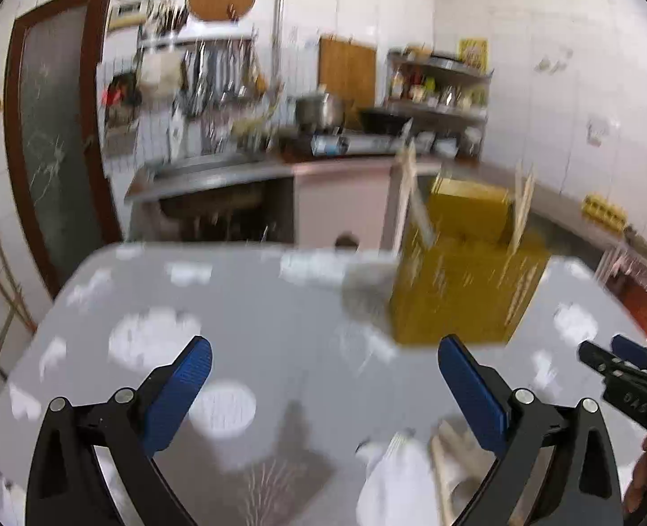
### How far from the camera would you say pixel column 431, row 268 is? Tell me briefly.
Depth: 23.0 cm.

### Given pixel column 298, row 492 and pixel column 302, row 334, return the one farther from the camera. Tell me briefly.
Pixel column 302, row 334 is further.

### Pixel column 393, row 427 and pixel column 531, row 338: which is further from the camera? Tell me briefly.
It would be pixel column 531, row 338.

